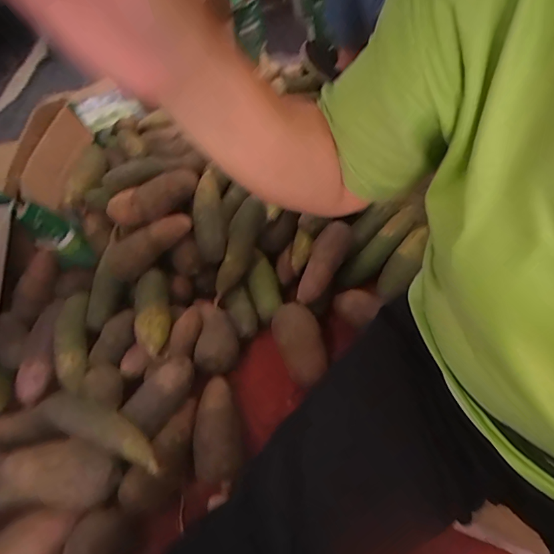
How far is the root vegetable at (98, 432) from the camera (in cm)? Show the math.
Endpoints: (38, 405), (158, 462)
Physical size ≈ 20.5 cm
Apparent size = √((158 − 38)² + (462 − 405)²) = 133 px
Focal length ≈ 400 px
Depth = focal length × physical size ÷ apparent size = 400 × 20.5 ÷ 133 = 61.7 cm
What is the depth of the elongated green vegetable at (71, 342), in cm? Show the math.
Endpoints: (72, 294), (71, 391)
Physical size ≈ 18.2 cm
Apparent size = √((72 − 71)² + (391 − 294)²) = 97 px
Depth = focal length × physical size ÷ apparent size = 400 × 18.2 ÷ 97 = 75.1 cm
